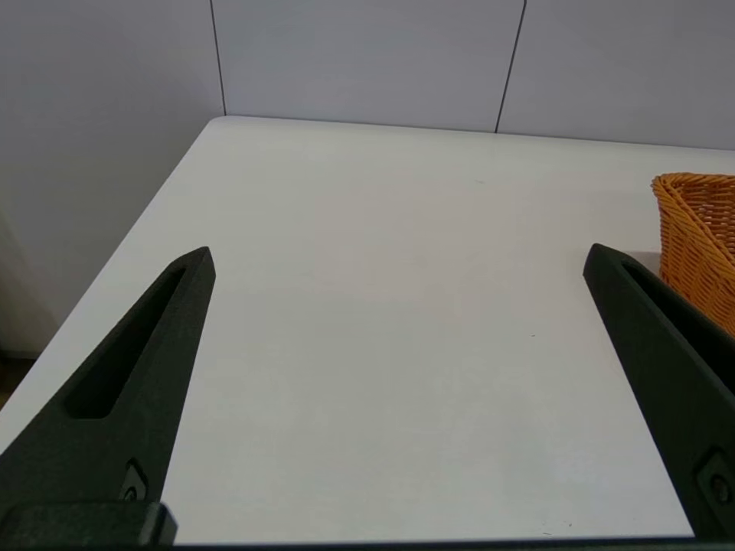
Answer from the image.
**Find the depth of the surface at (213,455). Use inches.**
12.0

**Compute the depth of the surface at (558,50) in camera coordinates. Use inches.**
25.0

**Looking at this photo, is the surface at (400,249) farther from the camera than the surface at (604,183)? (yes/no)**
No

**For this image, determine the depth of the surface at (503,525). Use inches.**
11.4

**How far do you reckon the surface at (67,474) is from the surface at (213,455)? Use inches.**
10.4

**If I drew a straight line from the surface at (604,183) to the surface at (503,525), how long would it be? Use inches.**
19.1

